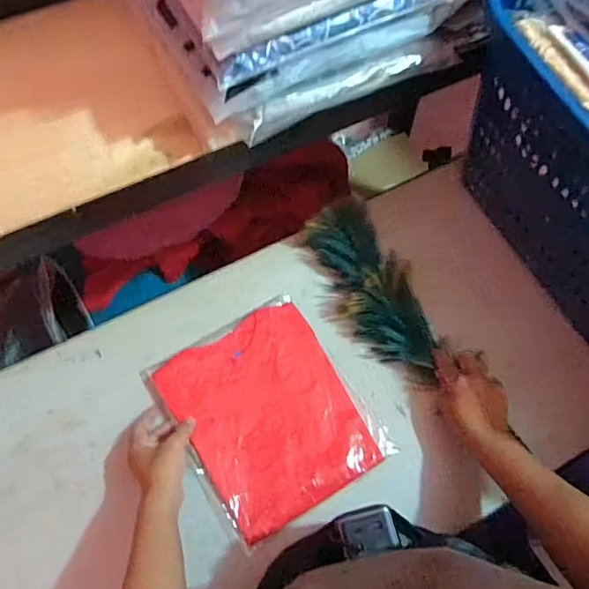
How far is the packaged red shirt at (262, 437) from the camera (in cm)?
64.5
